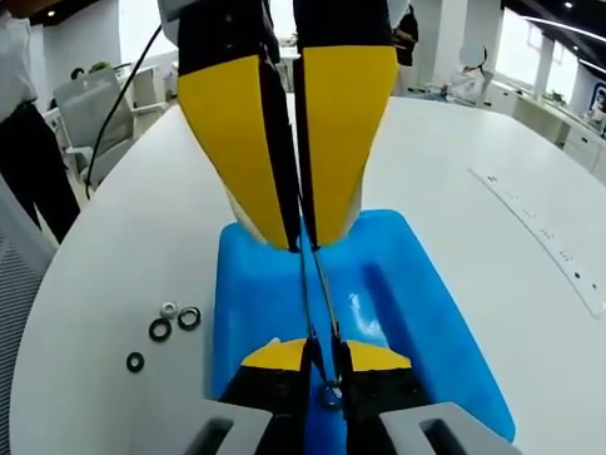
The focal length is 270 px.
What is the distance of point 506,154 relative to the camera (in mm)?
409

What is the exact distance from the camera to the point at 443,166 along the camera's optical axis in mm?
348

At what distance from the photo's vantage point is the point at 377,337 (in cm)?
15.8

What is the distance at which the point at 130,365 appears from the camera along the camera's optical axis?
137mm

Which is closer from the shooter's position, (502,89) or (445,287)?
(445,287)

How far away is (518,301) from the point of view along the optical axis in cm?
16.7

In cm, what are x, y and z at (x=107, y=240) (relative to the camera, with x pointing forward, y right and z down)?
(23.0, -21.4, 1.4)

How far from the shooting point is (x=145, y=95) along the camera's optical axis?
10.349ft

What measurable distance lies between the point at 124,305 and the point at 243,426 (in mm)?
178

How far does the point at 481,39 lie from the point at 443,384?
184.74 inches

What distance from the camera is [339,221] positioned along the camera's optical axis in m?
0.062

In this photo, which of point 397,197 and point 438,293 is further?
point 397,197

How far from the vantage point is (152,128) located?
499 millimetres

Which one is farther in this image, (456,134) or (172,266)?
(456,134)

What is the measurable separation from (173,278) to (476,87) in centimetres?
237.3

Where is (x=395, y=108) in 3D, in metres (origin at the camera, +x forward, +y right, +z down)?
(0.582, 0.223, -0.297)

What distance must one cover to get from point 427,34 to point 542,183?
4.417 m
